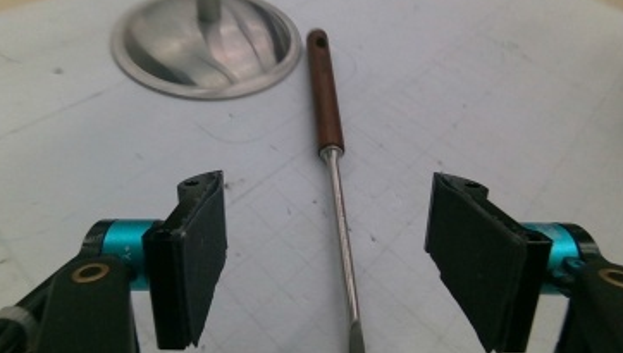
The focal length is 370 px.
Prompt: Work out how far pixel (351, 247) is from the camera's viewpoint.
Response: 8.2 inches

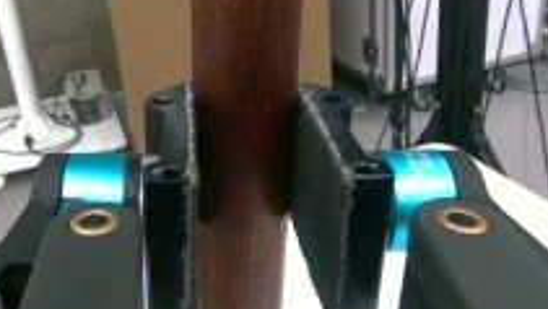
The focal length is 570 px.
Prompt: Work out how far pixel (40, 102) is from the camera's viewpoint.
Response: 92.4 inches

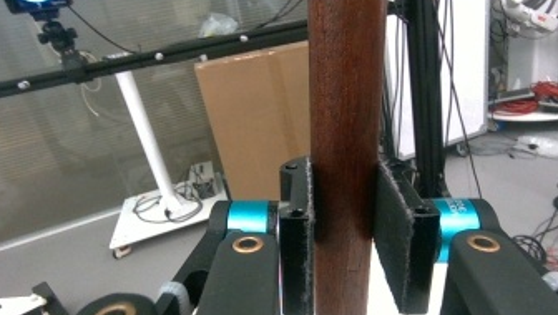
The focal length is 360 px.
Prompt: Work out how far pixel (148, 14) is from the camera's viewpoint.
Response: 89.5 inches

